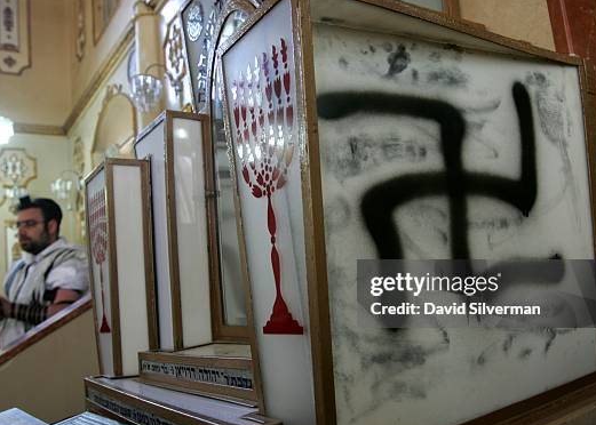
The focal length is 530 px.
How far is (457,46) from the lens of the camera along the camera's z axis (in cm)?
127

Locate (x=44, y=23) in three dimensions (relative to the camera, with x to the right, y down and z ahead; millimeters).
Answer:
(-4285, -3194, 8839)

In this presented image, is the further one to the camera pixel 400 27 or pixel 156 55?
pixel 156 55

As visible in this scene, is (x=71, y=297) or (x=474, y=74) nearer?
(x=474, y=74)

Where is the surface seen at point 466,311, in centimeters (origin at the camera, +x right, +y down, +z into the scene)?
(38, 22, 119)

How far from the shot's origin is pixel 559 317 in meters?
1.36

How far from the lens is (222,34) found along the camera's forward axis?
1.80 m

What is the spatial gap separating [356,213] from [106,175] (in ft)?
4.00

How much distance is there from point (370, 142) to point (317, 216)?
0.23 meters

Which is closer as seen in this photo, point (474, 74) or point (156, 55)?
point (474, 74)

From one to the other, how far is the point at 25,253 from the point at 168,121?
93.3 inches

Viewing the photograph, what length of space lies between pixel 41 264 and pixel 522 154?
304 cm

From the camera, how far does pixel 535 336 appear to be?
1307 mm

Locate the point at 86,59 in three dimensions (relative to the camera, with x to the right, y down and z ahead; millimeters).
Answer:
(-3114, -2247, 7715)

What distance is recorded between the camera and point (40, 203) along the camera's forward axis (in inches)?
144

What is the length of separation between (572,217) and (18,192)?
25.9ft

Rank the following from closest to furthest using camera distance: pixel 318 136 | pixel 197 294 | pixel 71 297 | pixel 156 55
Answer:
1. pixel 318 136
2. pixel 197 294
3. pixel 71 297
4. pixel 156 55

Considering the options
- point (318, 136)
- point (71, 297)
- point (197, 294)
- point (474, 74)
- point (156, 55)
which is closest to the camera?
point (318, 136)

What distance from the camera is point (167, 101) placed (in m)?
4.51

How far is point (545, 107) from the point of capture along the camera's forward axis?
1.44 meters

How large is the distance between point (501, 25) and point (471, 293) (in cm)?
109

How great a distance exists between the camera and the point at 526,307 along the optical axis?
4.27 feet

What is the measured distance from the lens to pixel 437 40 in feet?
4.04
